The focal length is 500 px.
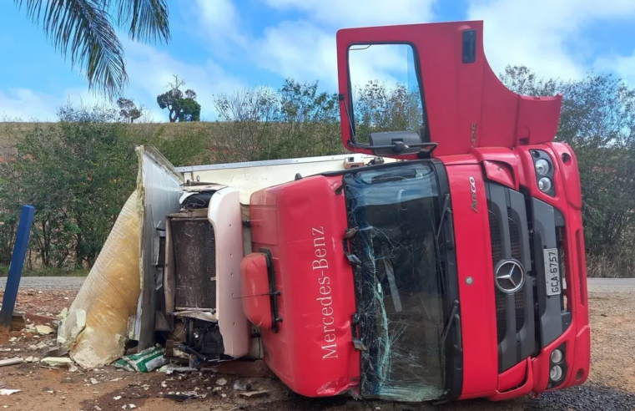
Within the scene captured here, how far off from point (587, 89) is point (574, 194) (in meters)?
14.5

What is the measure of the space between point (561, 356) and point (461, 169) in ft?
4.21

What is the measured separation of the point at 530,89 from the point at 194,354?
51.4 feet

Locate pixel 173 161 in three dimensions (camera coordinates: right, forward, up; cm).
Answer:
(-425, 1477, 129)

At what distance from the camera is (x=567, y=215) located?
305 cm

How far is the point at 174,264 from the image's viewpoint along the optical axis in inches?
162

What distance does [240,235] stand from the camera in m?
3.90

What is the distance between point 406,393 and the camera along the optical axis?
9.78ft

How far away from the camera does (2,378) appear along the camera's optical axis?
13.3 feet

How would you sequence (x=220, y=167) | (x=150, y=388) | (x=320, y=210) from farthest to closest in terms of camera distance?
(x=220, y=167), (x=150, y=388), (x=320, y=210)

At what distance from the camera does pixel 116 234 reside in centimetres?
475

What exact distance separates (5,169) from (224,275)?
12797 millimetres

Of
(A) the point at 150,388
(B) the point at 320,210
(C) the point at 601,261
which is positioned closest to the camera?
(B) the point at 320,210

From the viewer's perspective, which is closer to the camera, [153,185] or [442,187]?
[442,187]

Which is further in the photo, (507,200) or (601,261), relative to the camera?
(601,261)

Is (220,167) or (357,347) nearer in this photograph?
(357,347)

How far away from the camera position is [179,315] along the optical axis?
13.0 feet

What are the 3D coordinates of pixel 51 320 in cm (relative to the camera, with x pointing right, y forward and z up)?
(-302, 571, -130)

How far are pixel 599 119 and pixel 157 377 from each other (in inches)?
613

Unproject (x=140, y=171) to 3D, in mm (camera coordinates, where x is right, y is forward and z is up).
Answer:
(-1505, 4273, 288)

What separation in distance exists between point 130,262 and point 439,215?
301 cm

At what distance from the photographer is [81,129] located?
13578 mm

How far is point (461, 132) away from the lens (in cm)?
355
